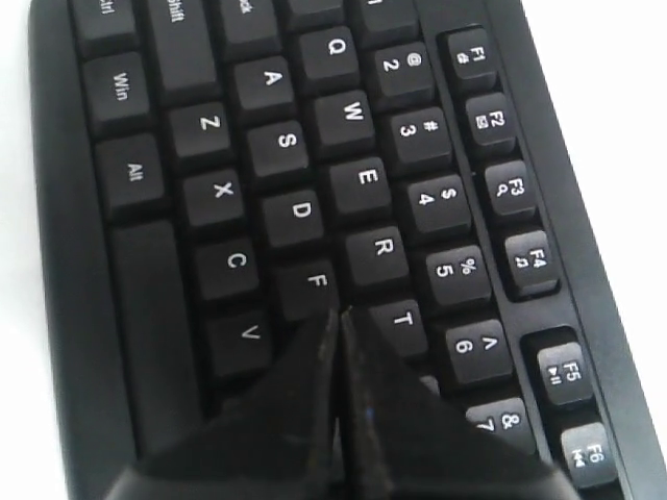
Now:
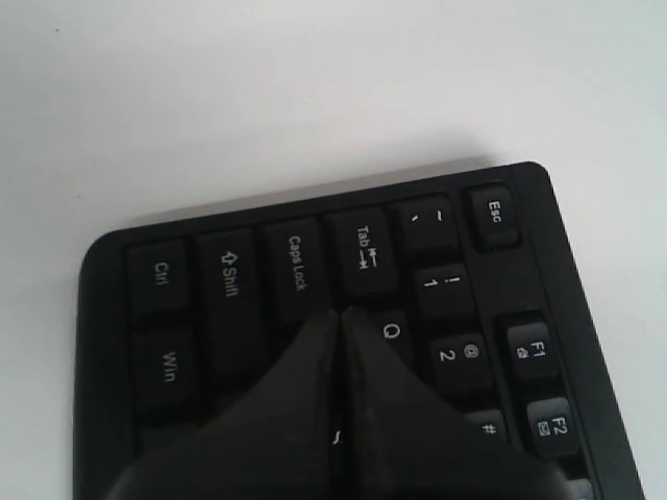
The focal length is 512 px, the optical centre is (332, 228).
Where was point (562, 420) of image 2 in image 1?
[500, 114]
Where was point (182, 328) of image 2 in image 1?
[130, 52]
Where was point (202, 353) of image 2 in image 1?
[152, 74]
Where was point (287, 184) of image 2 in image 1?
out of view
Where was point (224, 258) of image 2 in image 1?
out of view
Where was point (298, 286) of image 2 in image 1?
[243, 8]
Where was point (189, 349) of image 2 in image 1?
[138, 70]
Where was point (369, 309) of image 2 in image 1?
[315, 27]
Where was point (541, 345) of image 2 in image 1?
[482, 50]
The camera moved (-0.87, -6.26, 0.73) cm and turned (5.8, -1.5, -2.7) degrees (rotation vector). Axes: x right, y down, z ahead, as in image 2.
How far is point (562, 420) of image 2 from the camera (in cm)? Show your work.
Match in image 1: (500, 114)
Lens distortion: small
Without the rotation = (500, 114) rotated by (-5.8, 1.5, 2.7) degrees = (516, 175)
Parallax in y = 175 - 420 = -245 px
Pixels from centre = 175 - 228 = -53 px
Depth = (focal length * move down - pixels from centre * move ahead) / parallax = (512 * (-6.26) - (-53) * 0.73) / (-245) = (-3205.12 - (-38.69)) / (-245) = -3166.43 / (-245) = 12.9 cm
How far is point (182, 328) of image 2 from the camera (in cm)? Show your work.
Match in image 1: (130, 52)
Lens distortion: small
Without the rotation = (130, 52) rotated by (-5.8, 1.5, 2.7) degrees = (158, 101)
Parallax in y = 101 - 328 = -227 px
Pixels from centre = 101 - 228 = -127 px
Depth = (focal length * move down - pixels from centre * move ahead) / parallax = (512 * (-6.26) - (-127) * 0.73) / (-227) = (-3205.12 - (-92.71)) / (-227) = -3112.41 / (-227) = 13.7 cm
